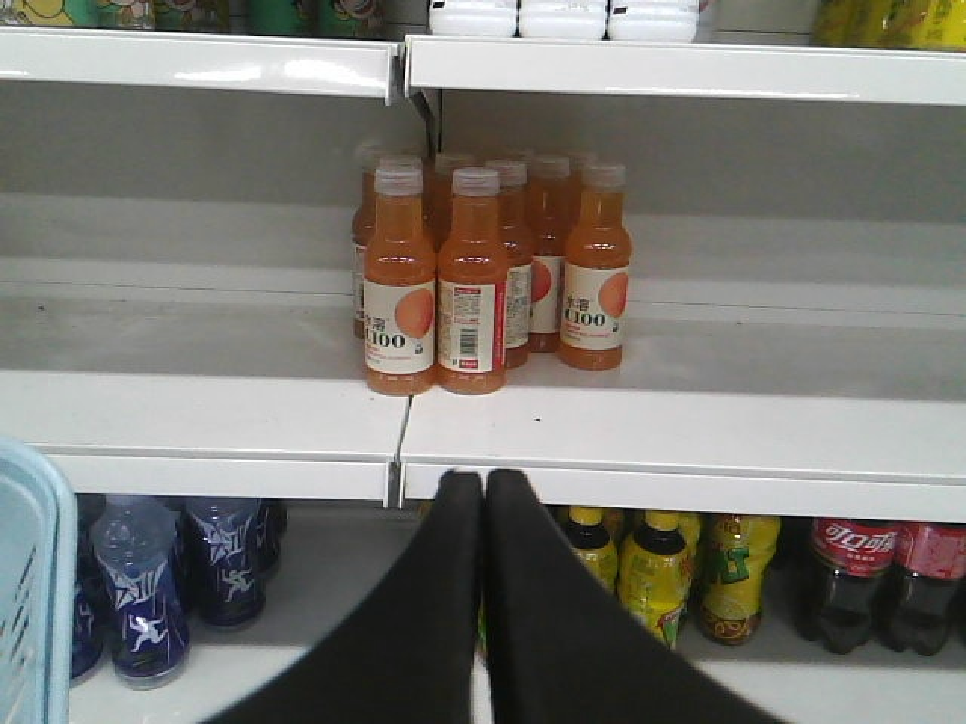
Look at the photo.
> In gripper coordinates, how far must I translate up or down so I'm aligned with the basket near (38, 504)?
Down by 6.1 cm.
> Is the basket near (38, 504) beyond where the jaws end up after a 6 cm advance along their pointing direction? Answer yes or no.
Yes.
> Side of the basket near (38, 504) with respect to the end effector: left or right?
left
